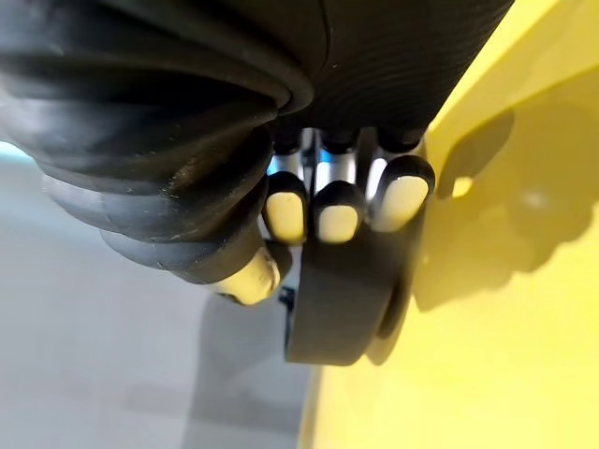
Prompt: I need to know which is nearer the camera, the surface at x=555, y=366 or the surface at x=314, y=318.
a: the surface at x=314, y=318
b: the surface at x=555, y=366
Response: b

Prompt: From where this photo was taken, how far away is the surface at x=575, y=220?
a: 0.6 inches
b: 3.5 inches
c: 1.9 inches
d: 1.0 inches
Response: b

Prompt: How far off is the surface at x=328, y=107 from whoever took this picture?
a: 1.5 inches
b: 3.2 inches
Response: b

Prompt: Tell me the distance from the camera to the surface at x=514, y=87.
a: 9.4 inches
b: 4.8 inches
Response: b

